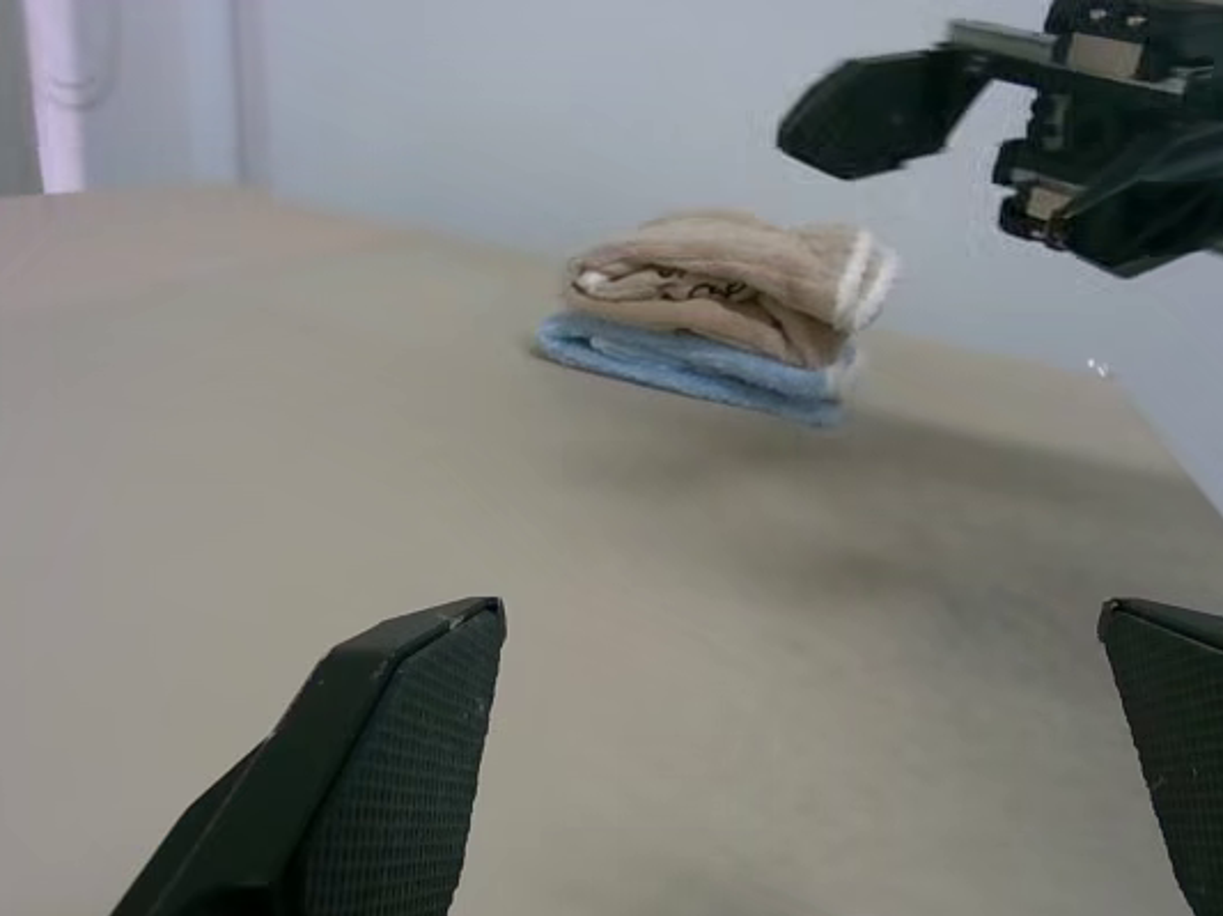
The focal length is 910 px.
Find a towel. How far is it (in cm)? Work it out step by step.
Position in the image: (751, 285)
Edges: (606, 243), (880, 310)
Span in pixels = sqrt((880 - 606)^2 + (310 - 243)^2) = 282 px
Real span: about 15.4 cm
Depth = focal length * real span / span in pixels = 910 * 15.4 / 282 = 49.7 cm
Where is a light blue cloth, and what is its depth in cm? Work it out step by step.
Position in the image: (691, 366)
Edges: (540, 348), (838, 389)
Span in pixels = sqrt((838 - 540)^2 + (389 - 348)^2) = 301 px
Real span: about 17.1 cm
Depth = focal length * real span / span in pixels = 910 * 17.1 / 301 = 51.7 cm
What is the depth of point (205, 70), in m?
0.876
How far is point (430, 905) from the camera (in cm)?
7.9
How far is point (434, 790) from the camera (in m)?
0.081
